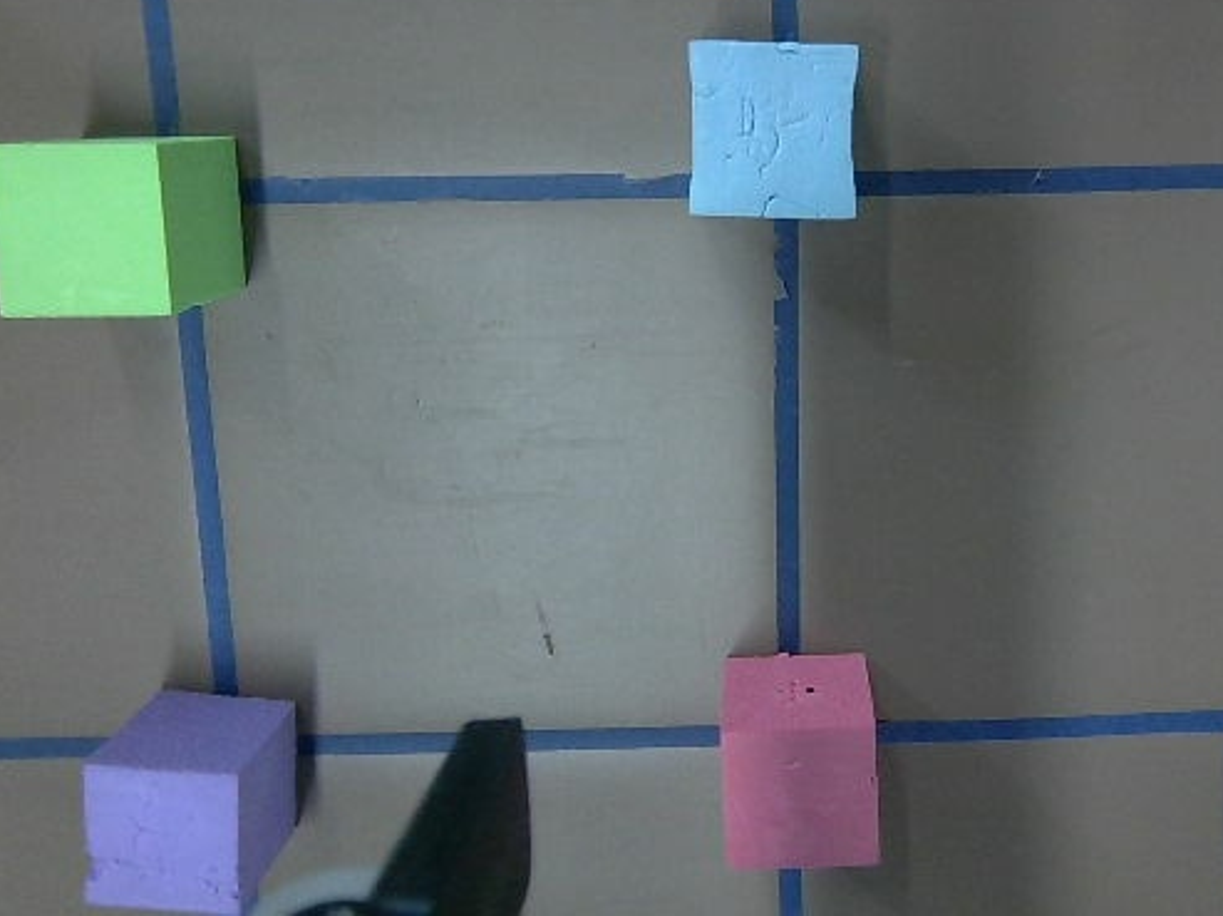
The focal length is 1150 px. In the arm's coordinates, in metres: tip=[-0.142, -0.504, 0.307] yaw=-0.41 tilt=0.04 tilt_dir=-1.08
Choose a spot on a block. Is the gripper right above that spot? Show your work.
Block: pixel (110, 227)
Where the gripper would land: (794, 362)
Offset right in the picture ≈ -0.234 m
Offset up in the picture ≈ 0.063 m
Picture right, in the arm's axes = (cos(yaw), sin(yaw)) = (cos(-0.41), sin(-0.41)) = (0.917, -0.399)
Picture up, in the arm's axes = (-sin(yaw), cos(yaw)) = (0.399, 0.917)
Move = offset right × picture right + offset up × picture up = -0.234 × (0.917, -0.399) + 0.063 × (0.399, 0.917) = (-0.189, 0.151) m
New position = tip + move = (-0.142, -0.504) + (-0.189, 0.151) = (-0.331, -0.353) m
Distance to move = √((-0.189)² + 0.151²) = 0.242 m
Lined up (within 0.02 m)? 0.242 ≥ 0.02, so no
